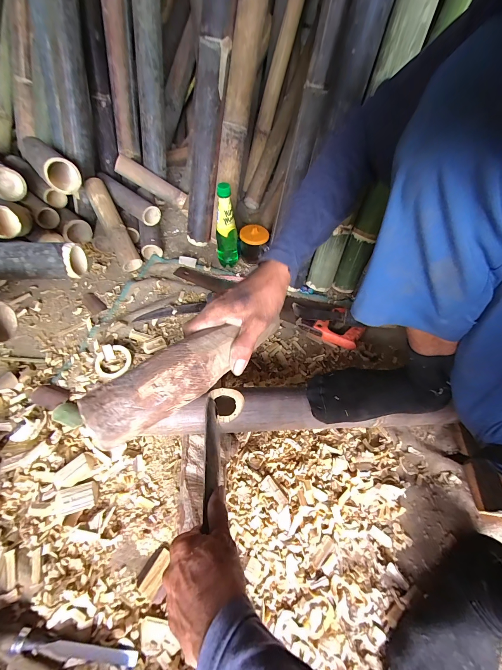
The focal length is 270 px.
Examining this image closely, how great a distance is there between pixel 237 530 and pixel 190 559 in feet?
0.554

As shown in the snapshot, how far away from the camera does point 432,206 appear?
7.85 inches

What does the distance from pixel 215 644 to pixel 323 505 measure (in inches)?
10.55

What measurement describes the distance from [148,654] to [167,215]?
973 millimetres

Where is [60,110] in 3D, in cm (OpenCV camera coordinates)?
(-49.7, -58.7, 70.0)

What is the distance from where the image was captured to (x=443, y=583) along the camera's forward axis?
1.224ft

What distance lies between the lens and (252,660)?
0.205 m

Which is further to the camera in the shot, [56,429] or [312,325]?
[312,325]

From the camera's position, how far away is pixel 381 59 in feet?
1.562

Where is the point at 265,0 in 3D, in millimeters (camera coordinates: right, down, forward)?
(29, -674, 541)

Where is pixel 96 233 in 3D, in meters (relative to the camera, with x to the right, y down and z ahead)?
(-0.446, -0.293, 0.774)

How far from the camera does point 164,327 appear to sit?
24.80 inches

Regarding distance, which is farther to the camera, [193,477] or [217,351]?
[193,477]

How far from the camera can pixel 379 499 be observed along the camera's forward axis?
17.94 inches

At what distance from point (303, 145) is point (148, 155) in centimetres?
48.5

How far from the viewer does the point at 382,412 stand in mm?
429

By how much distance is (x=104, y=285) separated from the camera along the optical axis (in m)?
0.702

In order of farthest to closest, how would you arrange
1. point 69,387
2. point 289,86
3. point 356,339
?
point 289,86 → point 356,339 → point 69,387

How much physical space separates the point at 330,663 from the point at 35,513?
1.506ft

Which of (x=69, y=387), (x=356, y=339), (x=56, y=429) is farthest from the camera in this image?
(x=356, y=339)

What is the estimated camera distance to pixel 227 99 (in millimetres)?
610

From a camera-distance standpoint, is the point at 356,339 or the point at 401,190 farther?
the point at 356,339

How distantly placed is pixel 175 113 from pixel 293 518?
1.299 meters
